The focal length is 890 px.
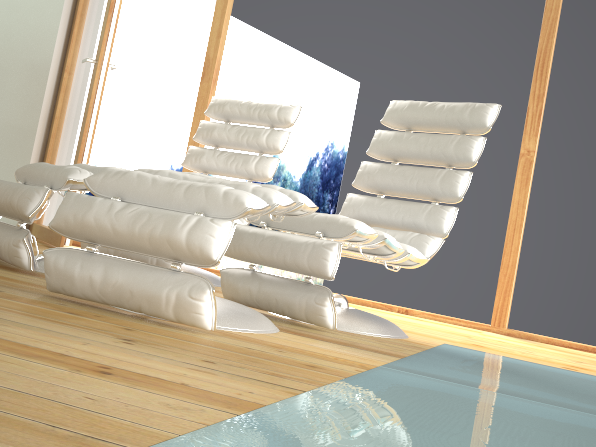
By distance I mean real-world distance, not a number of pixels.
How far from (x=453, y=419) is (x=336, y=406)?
9.9 inches

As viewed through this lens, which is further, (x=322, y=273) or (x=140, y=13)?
(x=140, y=13)

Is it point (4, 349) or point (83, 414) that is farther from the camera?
point (4, 349)

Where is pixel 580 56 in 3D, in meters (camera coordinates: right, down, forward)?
(1.47, -0.87, 4.52)

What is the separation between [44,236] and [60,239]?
1.37ft

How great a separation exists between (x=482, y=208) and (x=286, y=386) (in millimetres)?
3061

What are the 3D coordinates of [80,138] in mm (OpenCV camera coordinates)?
(-1135, -445, 4640)

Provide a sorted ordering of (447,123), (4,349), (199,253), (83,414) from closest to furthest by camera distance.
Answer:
(83,414) < (4,349) < (199,253) < (447,123)

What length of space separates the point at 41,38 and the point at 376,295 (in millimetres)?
2567

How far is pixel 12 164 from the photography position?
5.37 meters

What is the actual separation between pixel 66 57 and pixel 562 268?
3168 mm

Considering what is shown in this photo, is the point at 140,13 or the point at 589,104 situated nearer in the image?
the point at 589,104

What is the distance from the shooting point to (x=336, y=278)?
4845 millimetres

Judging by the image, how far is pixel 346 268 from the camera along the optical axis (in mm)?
4831

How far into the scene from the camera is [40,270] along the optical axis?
3.23 meters

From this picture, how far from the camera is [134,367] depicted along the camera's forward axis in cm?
166

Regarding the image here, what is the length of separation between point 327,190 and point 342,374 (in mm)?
2883

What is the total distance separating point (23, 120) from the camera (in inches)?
211

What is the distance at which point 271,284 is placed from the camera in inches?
122

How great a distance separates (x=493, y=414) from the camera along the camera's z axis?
188 cm

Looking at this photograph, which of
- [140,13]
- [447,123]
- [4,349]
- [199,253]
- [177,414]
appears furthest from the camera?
[140,13]

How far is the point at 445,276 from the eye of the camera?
15.3 ft

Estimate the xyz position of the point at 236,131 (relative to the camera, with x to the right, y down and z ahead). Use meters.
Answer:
(-0.32, -0.48, 4.59)
